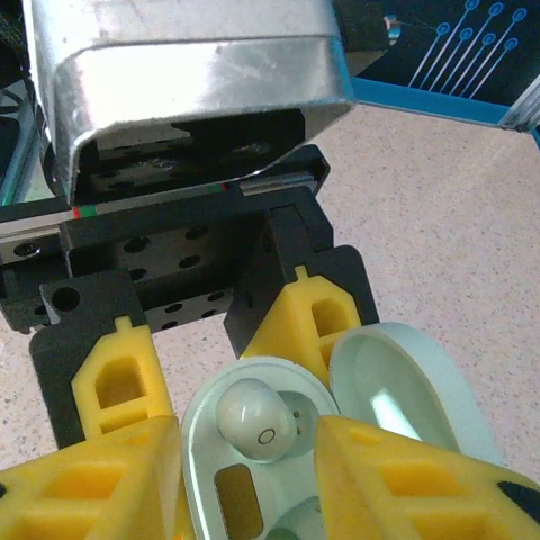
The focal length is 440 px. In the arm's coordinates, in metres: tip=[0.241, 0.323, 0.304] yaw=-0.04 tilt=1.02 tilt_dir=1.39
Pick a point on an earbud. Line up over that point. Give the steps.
Earbud: pixel (255, 421)
Going straight down, the gripper lands at: (244, 440)
Gap right in the image ~ 0.003 m
Gap up in the image ~ 0.003 m
Image right, in the arm's axes = (cos(yaw), sin(yaw)) = (cos(-0.04), sin(-0.04)) = (0.999, -0.040)
Image up, in the arm's axes = (-sin(yaw), cos(yaw)) = (0.040, 0.999)
Move = gap right * image right + gap up * image up = 0.003 * (0.999, -0.040) + 0.003 * (0.040, 0.999) = (0.003, 0.003) m
Goal = tip + move = (0.241, 0.323) + (0.003, 0.003) = (0.244, 0.326) m
Length of the move = sqrt(0.003**2 + 0.003**2) = 0.004 m
Lined up to begin with (within 0.02 m)? 0.004 < 0.02, so yes
